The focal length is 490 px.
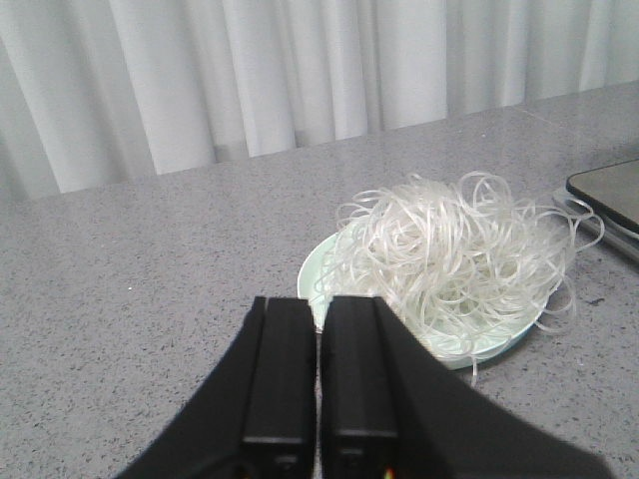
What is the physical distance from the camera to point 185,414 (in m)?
0.07

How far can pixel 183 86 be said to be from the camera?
25.80 inches

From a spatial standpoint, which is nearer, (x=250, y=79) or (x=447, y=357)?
(x=447, y=357)

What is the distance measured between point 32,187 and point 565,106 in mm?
782

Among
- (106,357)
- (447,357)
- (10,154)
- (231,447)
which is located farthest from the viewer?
(10,154)

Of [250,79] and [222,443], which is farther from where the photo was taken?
[250,79]

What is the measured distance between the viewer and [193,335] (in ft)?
1.22

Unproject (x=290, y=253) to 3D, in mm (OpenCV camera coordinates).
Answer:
(-28, 34, 459)

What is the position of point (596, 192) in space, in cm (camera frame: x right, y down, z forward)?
(22.9, -2.1, 41.0)

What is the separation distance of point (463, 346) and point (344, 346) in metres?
0.24

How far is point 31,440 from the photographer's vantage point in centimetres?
30.5

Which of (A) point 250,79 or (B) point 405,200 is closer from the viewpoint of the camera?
(B) point 405,200

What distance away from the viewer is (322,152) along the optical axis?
2.263 feet

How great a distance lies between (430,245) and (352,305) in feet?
0.70

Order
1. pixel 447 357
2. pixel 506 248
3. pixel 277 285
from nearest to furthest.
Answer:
pixel 447 357, pixel 506 248, pixel 277 285

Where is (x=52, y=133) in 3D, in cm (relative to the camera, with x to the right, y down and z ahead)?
(-34.8, -10.9, 64.1)

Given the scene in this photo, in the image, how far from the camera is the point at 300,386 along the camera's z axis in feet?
0.27

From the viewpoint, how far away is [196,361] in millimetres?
349

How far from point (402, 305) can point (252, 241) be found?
0.708ft

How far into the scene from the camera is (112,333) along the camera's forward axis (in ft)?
1.27

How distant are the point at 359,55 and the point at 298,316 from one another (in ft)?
2.09

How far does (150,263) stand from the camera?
478mm

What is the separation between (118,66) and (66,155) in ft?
0.45
